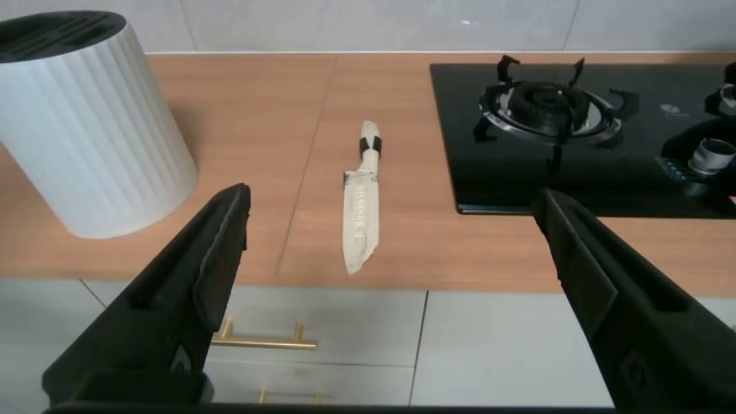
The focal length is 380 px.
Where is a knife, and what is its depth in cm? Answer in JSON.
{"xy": [361, 198], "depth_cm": 44.8}
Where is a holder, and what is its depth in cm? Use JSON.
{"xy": [94, 121], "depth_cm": 34.1}
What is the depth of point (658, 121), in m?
0.589
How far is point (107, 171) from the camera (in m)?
0.371
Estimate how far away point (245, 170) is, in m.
0.507
